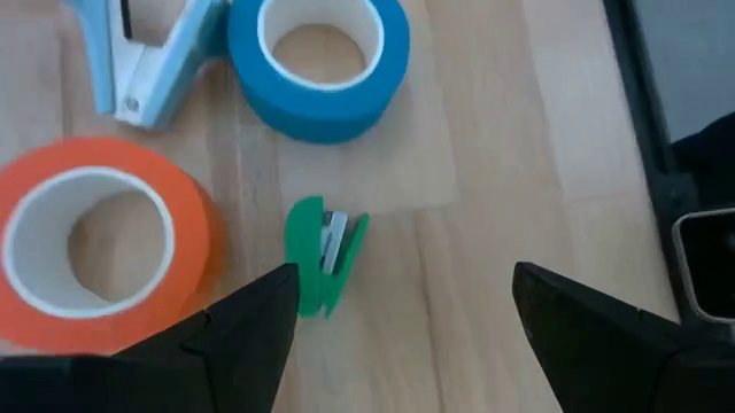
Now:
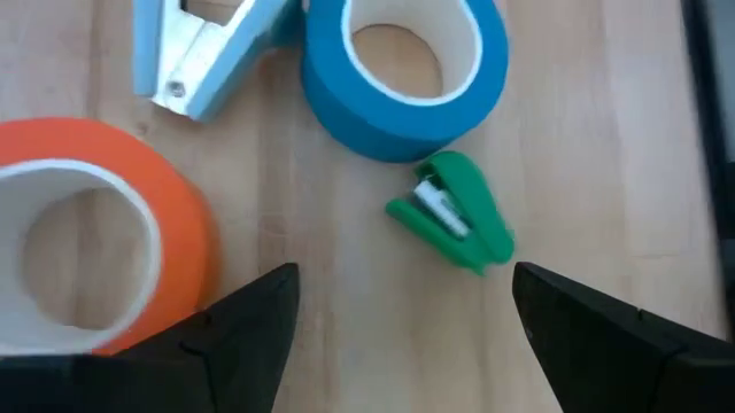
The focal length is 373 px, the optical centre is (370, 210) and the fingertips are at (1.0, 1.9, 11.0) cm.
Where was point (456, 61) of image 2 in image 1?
[368, 46]
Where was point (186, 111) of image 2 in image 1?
[142, 123]
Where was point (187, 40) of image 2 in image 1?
[134, 63]
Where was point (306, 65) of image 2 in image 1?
[236, 70]
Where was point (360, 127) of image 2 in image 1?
[288, 117]
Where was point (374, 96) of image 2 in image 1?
[292, 89]
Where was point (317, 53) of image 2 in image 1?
[239, 60]
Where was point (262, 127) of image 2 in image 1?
[210, 128]
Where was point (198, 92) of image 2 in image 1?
[148, 105]
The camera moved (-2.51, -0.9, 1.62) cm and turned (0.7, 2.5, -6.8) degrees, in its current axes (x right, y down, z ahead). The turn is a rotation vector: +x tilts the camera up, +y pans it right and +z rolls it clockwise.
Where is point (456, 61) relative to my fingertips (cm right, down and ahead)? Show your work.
In image 1: (368, 46)
Lens distortion: small
With the camera's turn undone = (368, 46) rotated by (-0.7, -2.5, 6.8) degrees = (371, 51)
Parallax in x = 371 - 456 = -85 px
Pixels from centre = 371 - 370 = 1 px
Depth = (focal length · move right - pixels from centre · move ahead) / parallax = (373 · (-2.51) - 1 · 1.62) / (-85) = (-936.23 - 1.62) / (-85) = -937.85 / (-85) = 11.0 cm
Right of the camera = (x - centre x) · depth / focal length = (456 - 370) · 11.0 / 373 = 2.5 cm
Down from the camera = (y - centre y) · depth / focal length = (61 - 210) · 11.0 / 373 = -4.4 cm
From the fingertips = (right, down, depth) - fingertips = (2.5, -4.4, 11.0) - (1.0, 1.9, 11.0) = (1.5, -6.3, 0.0) cm
Between the fingers? no
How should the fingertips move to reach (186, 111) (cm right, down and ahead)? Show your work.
In image 1: (142, 123)
Lens distortion: small
With the camera's turn undone = (142, 123) rotated by (-0.7, -2.5, 6.8) degrees = (132, 97)
Parallax in x = 132 - 186 = -54 px
Pixels from centre = 132 - 370 = -238 px
Depth = (focal length · move right - pixels from centre · move ahead) / parallax = (373 · (-2.51) - (-238) · 1.62) / (-54) = (-936.23 - (-385.56)) / (-54) = -550.67 / (-54) = 10.2 cm
Right of the camera = (x - centre x) · depth / focal length = (186 - 370) · 10.2 / 373 = -5.0 cm
Down from the camera = (y - centre y) · depth / focal length = (111 - 210) · 10.2 / 373 = -2.7 cm
From the fingertips = (right, down, depth) - fingertips = (-5.0, -2.7, 10.2) - (1.0, 1.9, 11.0) = (-6.0, -4.6, -0.8) cm
Between the fingers? no
